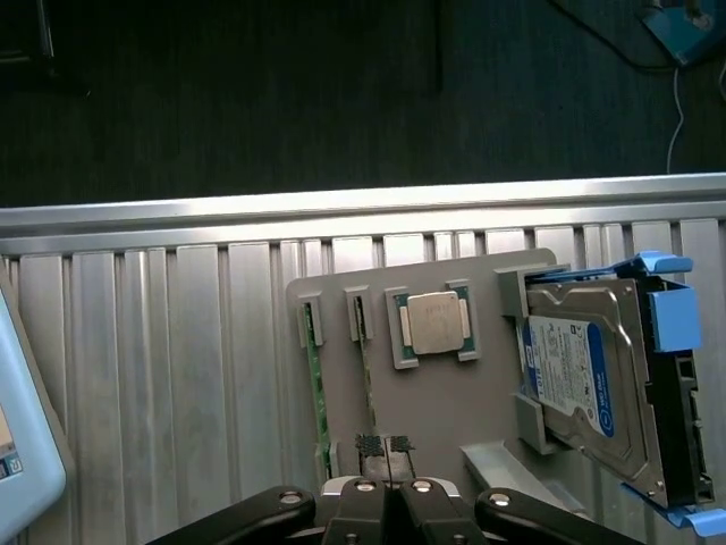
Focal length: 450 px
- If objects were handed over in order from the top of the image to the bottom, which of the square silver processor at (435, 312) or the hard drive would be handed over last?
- The hard drive
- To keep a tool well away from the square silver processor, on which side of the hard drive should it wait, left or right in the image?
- Right
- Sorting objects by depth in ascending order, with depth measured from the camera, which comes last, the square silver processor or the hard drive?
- The square silver processor
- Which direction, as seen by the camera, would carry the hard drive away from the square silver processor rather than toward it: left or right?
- Right
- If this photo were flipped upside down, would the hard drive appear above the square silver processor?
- Yes
